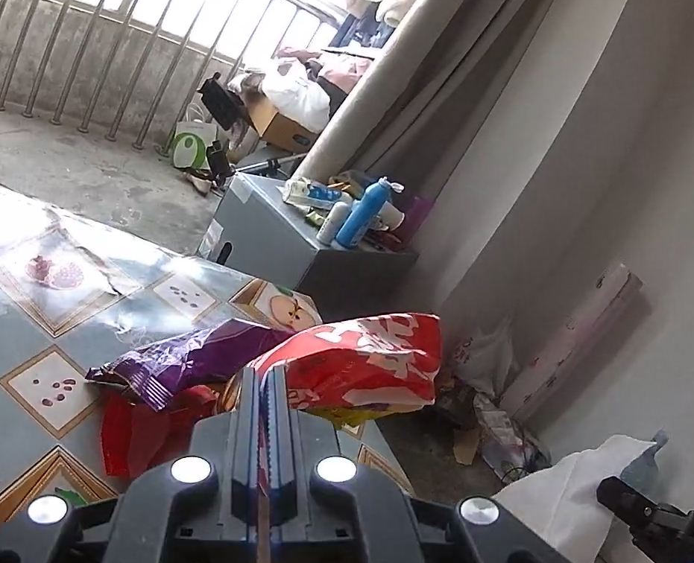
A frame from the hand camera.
> What is the depth value of pixel (254,148)?
168 centimetres
> What's the depth of pixel (476,338) in this frame?
165 centimetres
> Which is nearer in depth, pixel (376,96) or pixel (109,301)?
Pixel (109,301)
> What depth does the camera see pixel (622,341) at?
154 centimetres
> Would you say pixel (625,210) sits under 70 centimetres away from the camera? Write 1 for yes and 0 for no.
0
